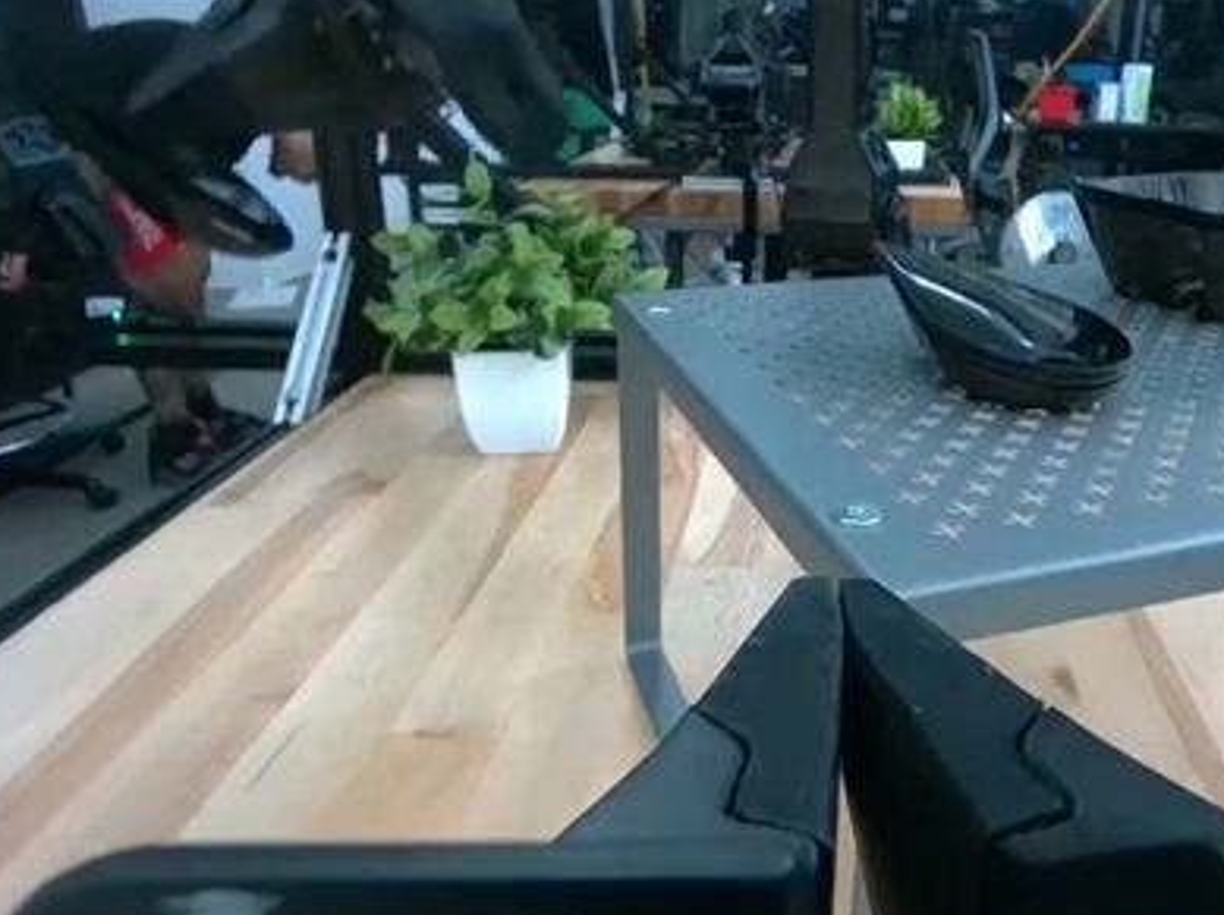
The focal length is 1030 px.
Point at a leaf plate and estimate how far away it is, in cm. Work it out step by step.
Position in the image: (1008, 325)
Edge pixels: (897, 298), (1109, 387)
Apparent span = √((1109 - 897)² + (387 - 298)²) = 230 px
Physical span ≈ 6.1 cm
Distance from the camera = focal length · physical span / apparent span = 1030 · 6.1 / 230 = 27.3 cm
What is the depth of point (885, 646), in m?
0.09
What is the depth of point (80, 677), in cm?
40.5
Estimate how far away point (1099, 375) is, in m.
0.25
